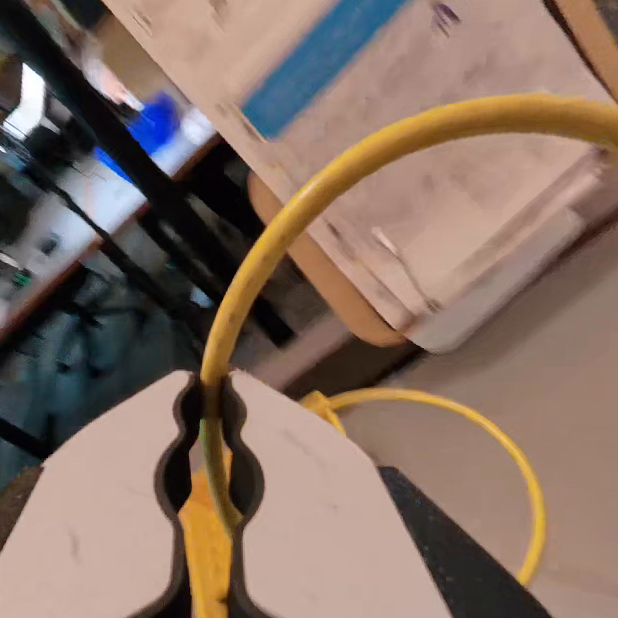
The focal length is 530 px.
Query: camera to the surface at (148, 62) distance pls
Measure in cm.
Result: 162.8 centimeters
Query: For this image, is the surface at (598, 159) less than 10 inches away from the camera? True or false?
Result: false
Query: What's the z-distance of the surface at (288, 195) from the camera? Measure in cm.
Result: 57.2 centimeters
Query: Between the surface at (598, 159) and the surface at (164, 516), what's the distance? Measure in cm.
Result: 62.3 centimeters
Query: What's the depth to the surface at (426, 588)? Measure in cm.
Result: 7.0 centimeters
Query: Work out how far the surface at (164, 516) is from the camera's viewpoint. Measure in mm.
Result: 75 millimeters
